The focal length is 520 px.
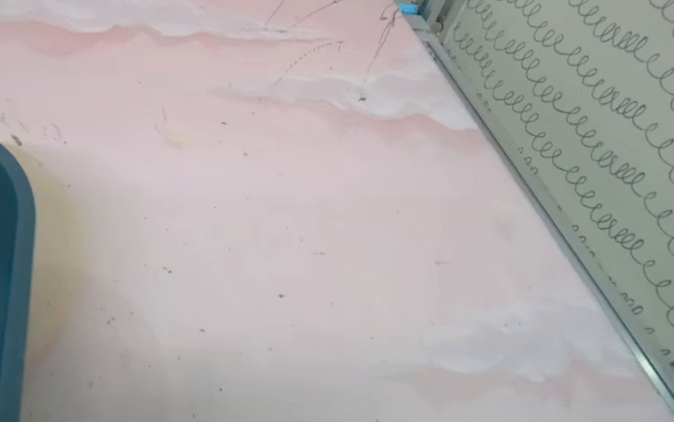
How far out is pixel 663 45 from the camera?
1.287 feet

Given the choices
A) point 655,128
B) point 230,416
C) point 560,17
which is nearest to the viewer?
point 230,416

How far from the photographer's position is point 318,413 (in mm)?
226

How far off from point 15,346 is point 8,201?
2.49 inches

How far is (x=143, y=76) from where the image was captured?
1.076ft

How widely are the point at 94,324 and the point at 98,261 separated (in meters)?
0.032

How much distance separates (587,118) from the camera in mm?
437

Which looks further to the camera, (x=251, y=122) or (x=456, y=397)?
(x=251, y=122)

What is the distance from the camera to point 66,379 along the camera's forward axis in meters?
0.188

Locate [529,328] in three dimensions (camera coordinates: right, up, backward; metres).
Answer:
(0.091, -0.055, -0.304)

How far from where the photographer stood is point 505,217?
1.162ft

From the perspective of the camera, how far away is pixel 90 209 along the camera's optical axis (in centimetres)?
24.3

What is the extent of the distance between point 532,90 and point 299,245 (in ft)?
0.916

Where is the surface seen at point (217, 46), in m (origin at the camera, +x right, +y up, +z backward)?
(-0.090, 0.114, -0.378)

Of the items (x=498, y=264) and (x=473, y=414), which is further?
(x=498, y=264)

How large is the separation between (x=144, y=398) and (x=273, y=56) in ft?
0.875

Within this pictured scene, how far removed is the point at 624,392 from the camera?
299 mm

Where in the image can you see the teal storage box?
(13, 265)
